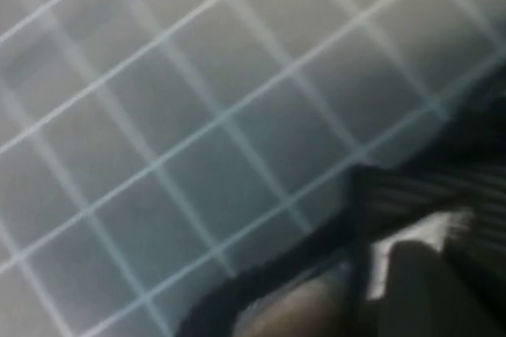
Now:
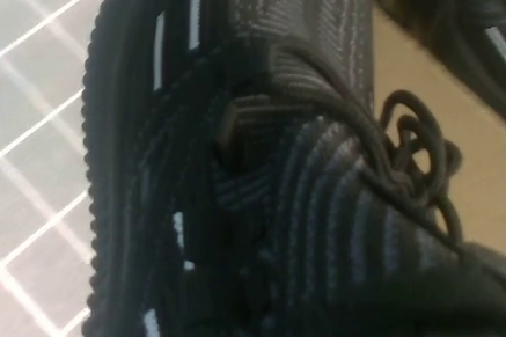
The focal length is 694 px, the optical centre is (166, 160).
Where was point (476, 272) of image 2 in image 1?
on the gripper
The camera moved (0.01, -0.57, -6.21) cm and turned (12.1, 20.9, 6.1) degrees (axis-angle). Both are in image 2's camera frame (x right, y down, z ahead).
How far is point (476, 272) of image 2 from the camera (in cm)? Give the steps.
Match in image 1: it moves with the camera, so can't triangulate
Depth ≈ 10.4 cm
